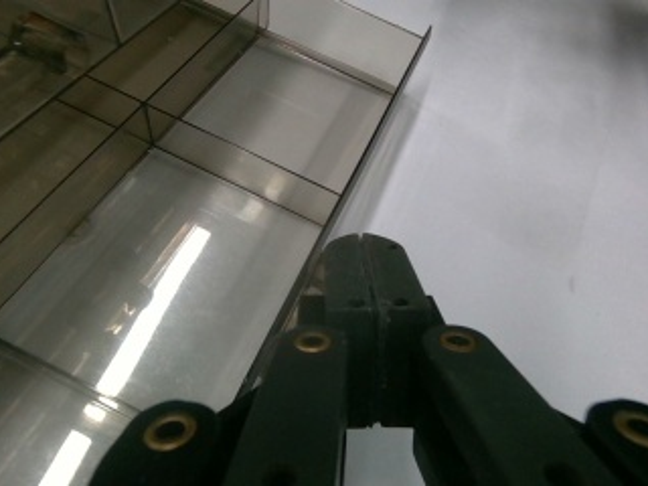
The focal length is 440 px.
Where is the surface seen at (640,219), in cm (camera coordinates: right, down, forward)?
(12.2, -0.9, 16.9)

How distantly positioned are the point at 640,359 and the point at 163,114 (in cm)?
17.5

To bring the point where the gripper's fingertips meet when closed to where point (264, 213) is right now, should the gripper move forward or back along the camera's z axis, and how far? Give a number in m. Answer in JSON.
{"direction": "forward", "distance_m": 0.026}

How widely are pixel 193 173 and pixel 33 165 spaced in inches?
1.85

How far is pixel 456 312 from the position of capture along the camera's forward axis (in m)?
0.134

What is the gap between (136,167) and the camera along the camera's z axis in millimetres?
139

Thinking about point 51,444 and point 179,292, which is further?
point 179,292

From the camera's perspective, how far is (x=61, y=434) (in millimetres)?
99

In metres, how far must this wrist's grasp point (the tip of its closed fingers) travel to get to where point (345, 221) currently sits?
0.033

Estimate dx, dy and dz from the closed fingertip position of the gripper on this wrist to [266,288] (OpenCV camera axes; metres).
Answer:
(-0.025, 0.006, 0.013)

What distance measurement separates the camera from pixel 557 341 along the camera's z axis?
5.34 inches

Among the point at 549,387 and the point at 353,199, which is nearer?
the point at 549,387

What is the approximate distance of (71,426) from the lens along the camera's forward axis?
100 mm

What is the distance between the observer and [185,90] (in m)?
0.159

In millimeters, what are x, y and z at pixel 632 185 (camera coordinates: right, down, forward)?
(125, -23, 179)

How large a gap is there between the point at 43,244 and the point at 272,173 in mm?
71

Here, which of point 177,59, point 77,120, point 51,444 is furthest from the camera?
point 177,59

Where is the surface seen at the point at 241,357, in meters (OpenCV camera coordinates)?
(-0.022, 0.030, 0.115)

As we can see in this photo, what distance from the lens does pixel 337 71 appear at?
0.181 metres

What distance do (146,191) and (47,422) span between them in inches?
2.67

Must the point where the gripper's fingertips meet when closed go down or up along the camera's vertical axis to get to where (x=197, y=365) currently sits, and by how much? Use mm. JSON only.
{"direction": "down", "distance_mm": 24}

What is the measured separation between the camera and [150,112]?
0.492 feet

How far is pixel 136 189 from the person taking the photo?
0.442 ft

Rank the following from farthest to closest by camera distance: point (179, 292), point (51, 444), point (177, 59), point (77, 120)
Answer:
1. point (177, 59)
2. point (77, 120)
3. point (179, 292)
4. point (51, 444)

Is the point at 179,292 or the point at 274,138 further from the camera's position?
the point at 274,138

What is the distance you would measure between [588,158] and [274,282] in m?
0.143

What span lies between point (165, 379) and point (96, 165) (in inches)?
2.81
